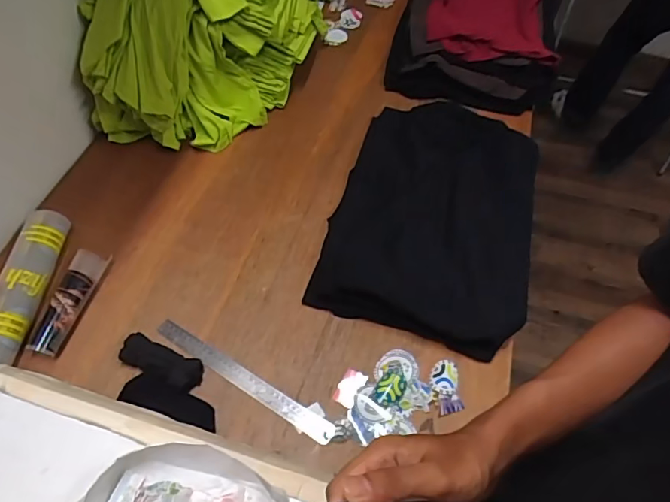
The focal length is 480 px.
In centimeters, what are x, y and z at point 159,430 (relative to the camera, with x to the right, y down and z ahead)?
(-19.5, 19.8, 53.1)

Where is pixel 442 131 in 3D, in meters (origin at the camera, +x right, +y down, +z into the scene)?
(0.229, -0.255, 1.013)

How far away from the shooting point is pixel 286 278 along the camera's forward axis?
82.1 centimetres

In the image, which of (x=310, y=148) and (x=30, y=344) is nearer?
(x=30, y=344)

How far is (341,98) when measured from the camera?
1.116 m

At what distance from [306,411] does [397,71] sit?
2.522 ft

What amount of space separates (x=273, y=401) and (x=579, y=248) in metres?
1.580

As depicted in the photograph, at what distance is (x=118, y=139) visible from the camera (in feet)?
3.324

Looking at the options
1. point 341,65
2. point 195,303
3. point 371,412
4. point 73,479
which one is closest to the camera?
point 73,479

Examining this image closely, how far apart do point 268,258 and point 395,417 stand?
13.69 inches

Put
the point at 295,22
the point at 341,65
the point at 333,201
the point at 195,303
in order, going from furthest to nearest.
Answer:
the point at 341,65, the point at 295,22, the point at 333,201, the point at 195,303

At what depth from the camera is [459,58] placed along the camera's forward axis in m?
1.062

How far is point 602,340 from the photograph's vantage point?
0.412 meters

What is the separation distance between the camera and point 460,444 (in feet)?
1.116

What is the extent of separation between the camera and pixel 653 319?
0.408 m

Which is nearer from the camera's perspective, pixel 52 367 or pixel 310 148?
pixel 52 367

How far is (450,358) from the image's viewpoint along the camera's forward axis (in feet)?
2.458

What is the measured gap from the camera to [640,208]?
76.31 inches

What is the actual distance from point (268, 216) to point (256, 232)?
0.158 feet

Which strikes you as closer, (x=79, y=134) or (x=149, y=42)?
(x=149, y=42)

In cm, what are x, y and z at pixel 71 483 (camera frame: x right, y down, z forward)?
(-27.2, 24.0, 49.8)

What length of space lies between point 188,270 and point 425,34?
0.721m

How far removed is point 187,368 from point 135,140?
543 mm
